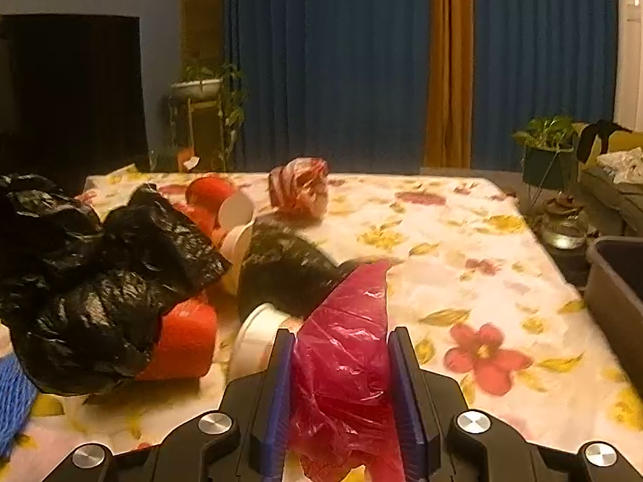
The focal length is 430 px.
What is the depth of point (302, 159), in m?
0.560
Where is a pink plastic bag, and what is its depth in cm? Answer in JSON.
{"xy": [344, 397], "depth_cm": 11.0}
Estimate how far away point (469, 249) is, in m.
0.471
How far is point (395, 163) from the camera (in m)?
3.373
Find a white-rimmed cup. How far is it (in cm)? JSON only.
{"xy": [258, 341], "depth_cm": 22.4}
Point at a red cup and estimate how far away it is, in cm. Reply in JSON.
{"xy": [181, 341], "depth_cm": 25.3}
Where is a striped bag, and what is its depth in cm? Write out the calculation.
Pixel: (299, 190)
Opposite edges: (297, 217), (299, 158)
Apparent span = sqrt((299 - 297)^2 + (217 - 158)^2) = 59 px
Actual span: about 8.0 cm
Depth = focal length * actual span / apparent span = 430 * 8.0 / 59 = 58.3 cm
